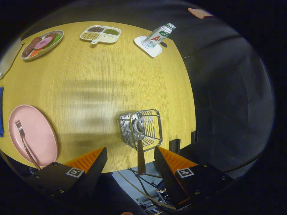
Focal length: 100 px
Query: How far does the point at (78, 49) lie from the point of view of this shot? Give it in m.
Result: About 0.22 m
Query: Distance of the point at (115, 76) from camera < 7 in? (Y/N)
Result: N
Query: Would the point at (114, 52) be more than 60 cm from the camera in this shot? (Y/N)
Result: N
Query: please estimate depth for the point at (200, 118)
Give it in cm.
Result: About 74 cm
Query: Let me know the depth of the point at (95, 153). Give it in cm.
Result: About 11 cm
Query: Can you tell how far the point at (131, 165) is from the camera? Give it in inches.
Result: About 11 in
